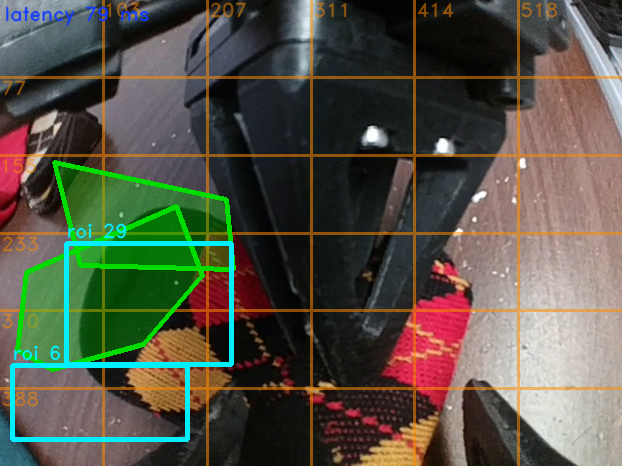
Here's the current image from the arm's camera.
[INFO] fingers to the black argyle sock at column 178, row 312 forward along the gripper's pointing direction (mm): 33
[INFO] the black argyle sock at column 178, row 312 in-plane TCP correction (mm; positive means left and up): [+66, +0]
